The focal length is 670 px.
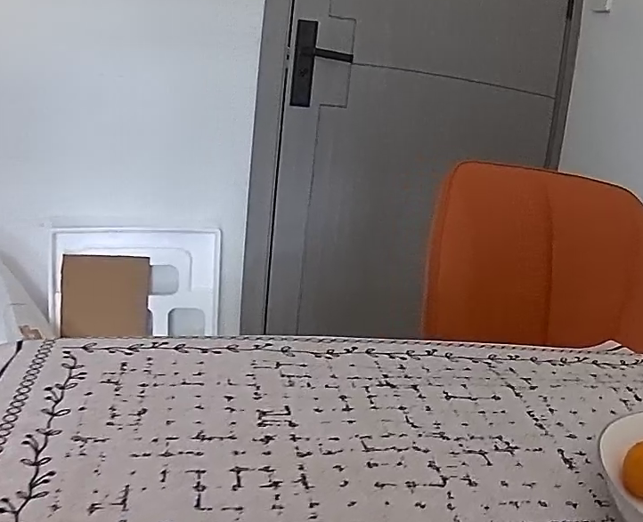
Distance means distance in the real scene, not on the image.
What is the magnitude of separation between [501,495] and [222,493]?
0.577ft

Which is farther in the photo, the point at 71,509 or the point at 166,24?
the point at 166,24

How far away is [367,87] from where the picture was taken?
1729 millimetres

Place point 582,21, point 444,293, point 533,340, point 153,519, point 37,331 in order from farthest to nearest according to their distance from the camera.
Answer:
point 582,21 > point 37,331 > point 533,340 > point 444,293 > point 153,519

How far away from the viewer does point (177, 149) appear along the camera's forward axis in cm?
169.6

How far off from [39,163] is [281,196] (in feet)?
2.13

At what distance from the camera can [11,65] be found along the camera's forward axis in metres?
1.56

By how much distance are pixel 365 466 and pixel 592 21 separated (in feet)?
5.52

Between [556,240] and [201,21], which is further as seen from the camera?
[201,21]

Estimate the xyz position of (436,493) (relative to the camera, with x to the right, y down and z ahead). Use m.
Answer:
(0.072, 0.141, 0.387)

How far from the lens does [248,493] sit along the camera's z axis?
0.37 m

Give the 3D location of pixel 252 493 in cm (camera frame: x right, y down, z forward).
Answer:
(-4.0, 13.4, 36.8)

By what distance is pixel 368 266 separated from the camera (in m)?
1.85

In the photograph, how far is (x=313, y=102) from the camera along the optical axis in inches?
67.62

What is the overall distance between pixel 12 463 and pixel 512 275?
2.311 feet

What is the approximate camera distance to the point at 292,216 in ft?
5.85

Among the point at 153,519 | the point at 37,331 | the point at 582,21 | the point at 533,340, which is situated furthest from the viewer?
the point at 582,21

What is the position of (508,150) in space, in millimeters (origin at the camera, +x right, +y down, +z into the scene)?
(523, -328, 1835)

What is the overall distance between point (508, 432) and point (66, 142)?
1484 millimetres

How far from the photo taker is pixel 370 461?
41.1 cm

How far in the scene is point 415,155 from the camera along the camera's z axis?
1795mm

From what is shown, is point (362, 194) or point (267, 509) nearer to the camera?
point (267, 509)

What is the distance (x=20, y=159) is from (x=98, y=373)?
133.1cm
